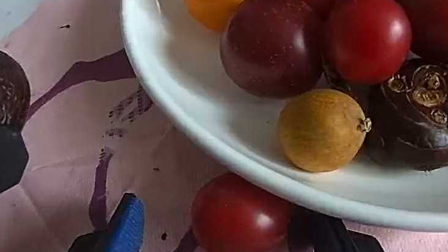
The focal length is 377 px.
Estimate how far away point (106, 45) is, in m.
0.20
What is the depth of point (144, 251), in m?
0.13
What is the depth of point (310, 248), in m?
0.12
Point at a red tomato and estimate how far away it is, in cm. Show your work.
Pixel: (241, 217)
Edges: (193, 199), (281, 245)
Size in pixels = √((281 − 193)² + (245 − 199)²) = 99 px
Real size ≈ 3.1 cm
Distance = focal length × real size ÷ size in pixels = 377 × 3.1 ÷ 99 = 11.8 cm
